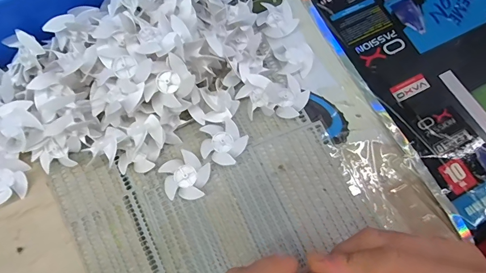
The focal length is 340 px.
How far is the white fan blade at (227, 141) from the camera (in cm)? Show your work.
Edges: (201, 143), (248, 143)
Actual size ≈ 4.0 cm
Apparent size = 248 - 201 = 47 px
Distance from the camera = focal length * actual size / apparent size = 340 * 4.0 / 47 = 28.9 cm
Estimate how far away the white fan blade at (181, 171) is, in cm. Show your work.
Edges: (157, 171), (210, 171)
Actual size ≈ 4.4 cm
Apparent size = 210 - 157 = 53 px
Distance from the camera = focal length * actual size / apparent size = 340 * 4.4 / 53 = 28.2 cm
